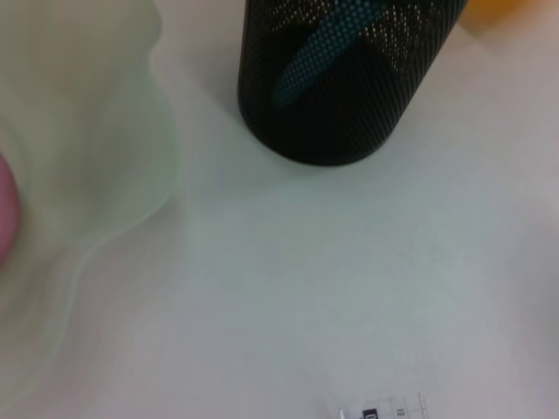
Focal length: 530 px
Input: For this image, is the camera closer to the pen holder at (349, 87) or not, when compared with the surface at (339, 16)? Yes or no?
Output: No.
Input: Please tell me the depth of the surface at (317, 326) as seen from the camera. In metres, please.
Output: 0.217 metres.
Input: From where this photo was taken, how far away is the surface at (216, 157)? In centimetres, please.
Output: 24.4 centimetres.
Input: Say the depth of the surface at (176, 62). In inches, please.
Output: 10.4 inches.
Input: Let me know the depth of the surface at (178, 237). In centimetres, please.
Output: 22.5 centimetres.
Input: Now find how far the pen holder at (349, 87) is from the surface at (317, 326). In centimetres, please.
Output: 9.6 centimetres.
